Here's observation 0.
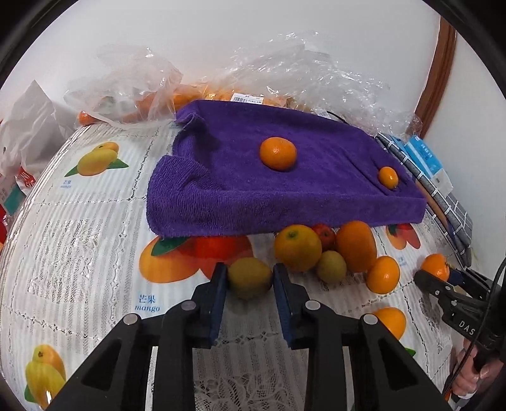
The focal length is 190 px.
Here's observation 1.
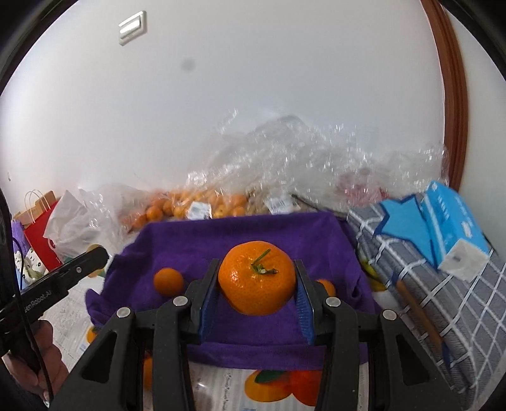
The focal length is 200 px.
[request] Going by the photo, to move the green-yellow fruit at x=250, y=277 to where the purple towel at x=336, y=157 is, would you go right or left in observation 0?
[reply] Right.
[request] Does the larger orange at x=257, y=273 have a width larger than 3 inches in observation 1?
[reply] Nope.
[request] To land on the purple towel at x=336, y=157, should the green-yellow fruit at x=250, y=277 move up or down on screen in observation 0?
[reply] Up.
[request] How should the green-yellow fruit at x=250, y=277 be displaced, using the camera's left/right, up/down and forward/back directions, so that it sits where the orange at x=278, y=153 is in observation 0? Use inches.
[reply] Right 1.2 inches / up 4.0 inches / forward 3.3 inches.
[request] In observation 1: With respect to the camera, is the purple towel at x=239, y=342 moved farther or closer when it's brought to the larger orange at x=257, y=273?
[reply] Closer.
